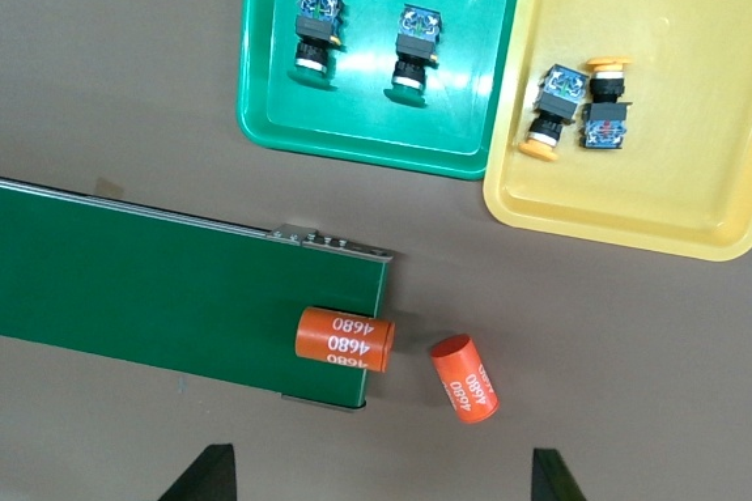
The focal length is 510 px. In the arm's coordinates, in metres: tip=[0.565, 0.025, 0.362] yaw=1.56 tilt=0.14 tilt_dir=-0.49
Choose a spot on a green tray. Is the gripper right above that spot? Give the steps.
Green tray: pixel (353, 123)
Where the gripper would land: (429, 250)
Gap right in the picture ~ -0.072 m
Gap up in the picture ~ 0.127 m
Picture right, in the arm's axes = (cos(yaw), sin(yaw)) = (cos(1.56), sin(1.56)) = (0.011, 1.000)
Picture up, in the arm's axes = (-sin(yaw), cos(yaw)) = (-1.000, 0.011)
Move = gap right * picture right + gap up * picture up = -0.072 * (0.011, 1.000) + 0.127 * (-1.000, 0.011) = (-0.128, -0.071) m
New position = tip + move = (0.565, 0.025) + (-0.128, -0.071) = (0.437, -0.046) m
Length of the move = sqrt((-0.128)**2 + (-0.071)**2) = 0.146 m
Lined up (within 0.02 m)? 0.146 >= 0.02, so no
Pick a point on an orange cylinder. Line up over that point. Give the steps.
Orange cylinder: pixel (458, 362)
Where the gripper would land: (429, 250)
Gap right in the picture ~ 0.028 m
Gap up in the picture ~ -0.106 m
Picture right, in the arm's axes = (cos(yaw), sin(yaw)) = (cos(1.56), sin(1.56)) = (0.011, 1.000)
Picture up, in the arm's axes = (-sin(yaw), cos(yaw)) = (-1.000, 0.011)
Move = gap right * picture right + gap up * picture up = 0.028 * (0.011, 1.000) + (-0.106) * (-1.000, 0.011) = (0.106, 0.027) m
New position = tip + move = (0.565, 0.025) + (0.106, 0.027) = (0.671, 0.052) m
Length of the move = sqrt(0.106**2 + 0.027**2) = 0.109 m
Already lined up (within 0.02 m)? 0.109 >= 0.02, so no
